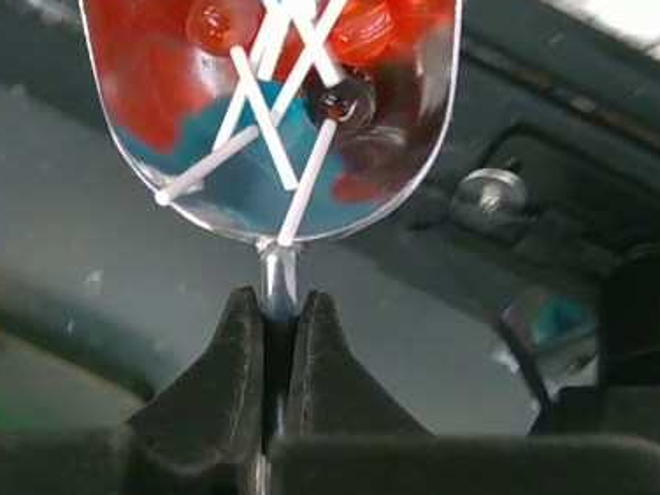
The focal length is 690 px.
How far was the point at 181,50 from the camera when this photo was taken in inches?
4.68

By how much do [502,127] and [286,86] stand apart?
18.2cm

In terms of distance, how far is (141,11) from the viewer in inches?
4.57

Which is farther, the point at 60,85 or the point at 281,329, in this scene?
the point at 60,85

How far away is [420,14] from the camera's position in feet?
0.383

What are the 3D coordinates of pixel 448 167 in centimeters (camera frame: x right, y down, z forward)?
(5.1, -3.5, 30.0)

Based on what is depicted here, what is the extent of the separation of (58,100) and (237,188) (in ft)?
0.828

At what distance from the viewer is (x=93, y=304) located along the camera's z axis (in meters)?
0.465

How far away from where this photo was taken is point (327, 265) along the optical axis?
1.205 ft

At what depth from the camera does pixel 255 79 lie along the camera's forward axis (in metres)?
0.117

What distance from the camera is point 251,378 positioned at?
0.095m

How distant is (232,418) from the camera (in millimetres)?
82

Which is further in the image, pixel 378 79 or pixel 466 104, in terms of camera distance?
pixel 466 104

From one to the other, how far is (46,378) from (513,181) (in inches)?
16.61

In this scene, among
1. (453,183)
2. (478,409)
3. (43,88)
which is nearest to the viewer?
(453,183)

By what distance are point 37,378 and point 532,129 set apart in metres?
0.453

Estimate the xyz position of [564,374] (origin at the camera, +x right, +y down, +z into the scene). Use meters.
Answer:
(0.124, 0.067, 0.370)
